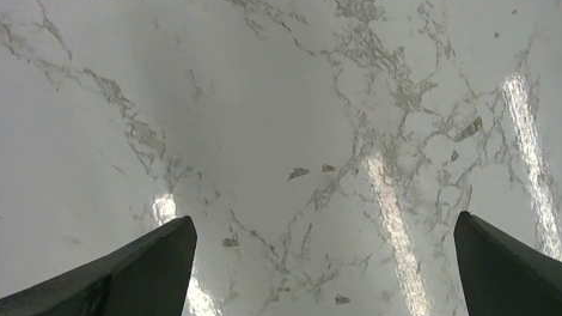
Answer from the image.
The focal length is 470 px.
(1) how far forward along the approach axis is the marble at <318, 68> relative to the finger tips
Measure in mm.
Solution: 165
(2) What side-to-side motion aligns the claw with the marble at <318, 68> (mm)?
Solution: left: 4
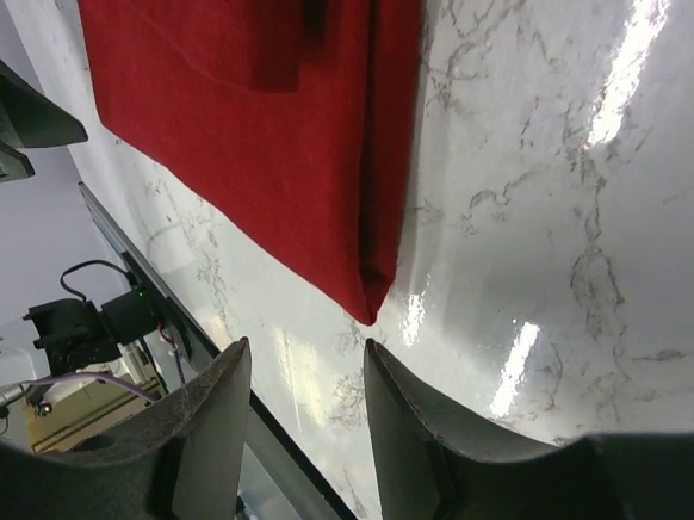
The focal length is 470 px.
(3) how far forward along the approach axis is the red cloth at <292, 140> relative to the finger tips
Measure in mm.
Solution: 45
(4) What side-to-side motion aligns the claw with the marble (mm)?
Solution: right: 59
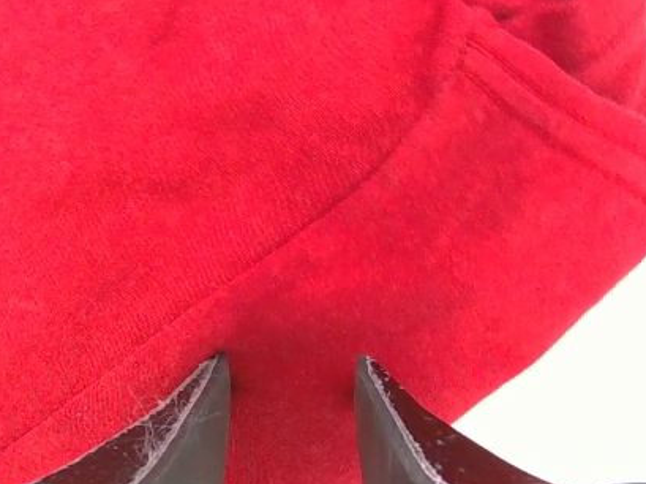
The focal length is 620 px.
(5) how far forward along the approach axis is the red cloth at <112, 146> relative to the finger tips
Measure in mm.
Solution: 37
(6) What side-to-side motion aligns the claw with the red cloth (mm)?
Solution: left: 41
